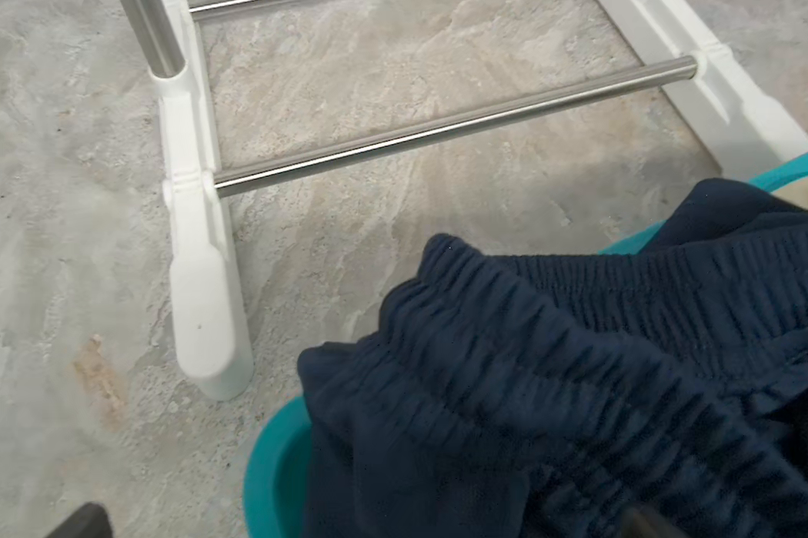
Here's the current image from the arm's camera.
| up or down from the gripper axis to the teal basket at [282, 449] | down |
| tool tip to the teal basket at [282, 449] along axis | 75 millimetres |
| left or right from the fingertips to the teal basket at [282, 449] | left |
